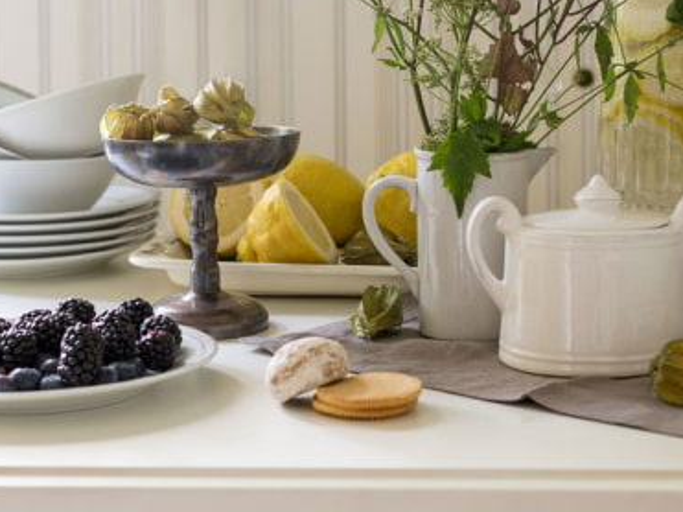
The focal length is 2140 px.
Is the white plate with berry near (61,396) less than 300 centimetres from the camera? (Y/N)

Y

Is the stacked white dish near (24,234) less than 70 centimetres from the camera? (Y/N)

N

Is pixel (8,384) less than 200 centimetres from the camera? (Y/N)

Y

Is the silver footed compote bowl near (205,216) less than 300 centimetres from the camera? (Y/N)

Y

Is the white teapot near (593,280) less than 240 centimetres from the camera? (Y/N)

Y

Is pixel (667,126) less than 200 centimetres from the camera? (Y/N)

Y

